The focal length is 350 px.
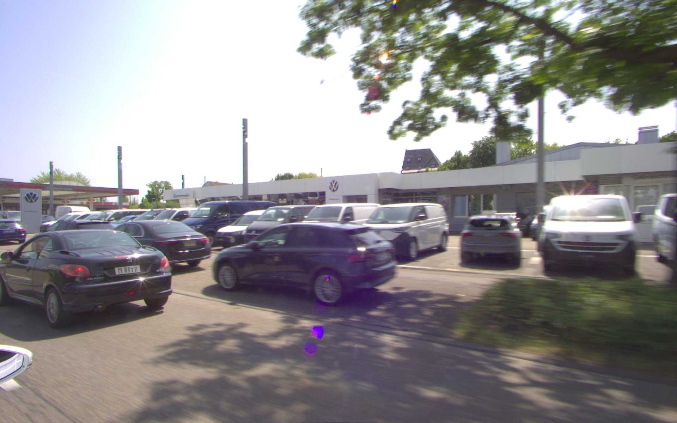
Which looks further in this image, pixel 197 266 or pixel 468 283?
pixel 197 266

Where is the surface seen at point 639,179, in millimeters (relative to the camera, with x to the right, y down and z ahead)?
(13597, -1679, 15655)

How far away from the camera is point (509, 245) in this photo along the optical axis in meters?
9.96

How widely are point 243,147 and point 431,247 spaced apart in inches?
572

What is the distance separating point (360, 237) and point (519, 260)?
6175mm

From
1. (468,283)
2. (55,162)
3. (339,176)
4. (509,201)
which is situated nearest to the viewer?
(468,283)

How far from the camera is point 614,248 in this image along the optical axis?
310 inches

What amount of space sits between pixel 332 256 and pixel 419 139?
15.4 ft

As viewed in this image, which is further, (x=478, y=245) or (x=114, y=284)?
(x=478, y=245)

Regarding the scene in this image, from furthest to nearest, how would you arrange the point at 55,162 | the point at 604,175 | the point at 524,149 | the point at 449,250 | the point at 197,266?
the point at 55,162, the point at 604,175, the point at 449,250, the point at 197,266, the point at 524,149

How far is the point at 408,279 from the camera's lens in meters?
8.47

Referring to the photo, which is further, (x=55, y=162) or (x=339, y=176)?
(x=55, y=162)

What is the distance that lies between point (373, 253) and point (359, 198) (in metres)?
22.1

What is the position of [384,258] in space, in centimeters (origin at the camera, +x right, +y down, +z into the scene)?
(83, 72, 634)

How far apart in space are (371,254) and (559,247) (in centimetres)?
544

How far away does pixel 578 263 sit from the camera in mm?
8425

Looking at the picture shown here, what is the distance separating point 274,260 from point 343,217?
7155 mm

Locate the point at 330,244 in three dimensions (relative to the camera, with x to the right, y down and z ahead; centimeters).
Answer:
(-15, 46, 621)

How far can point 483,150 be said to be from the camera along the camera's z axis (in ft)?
215

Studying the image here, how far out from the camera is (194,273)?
9812mm

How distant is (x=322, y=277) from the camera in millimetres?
6279

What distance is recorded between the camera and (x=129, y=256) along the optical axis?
507cm

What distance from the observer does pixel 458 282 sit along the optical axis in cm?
806
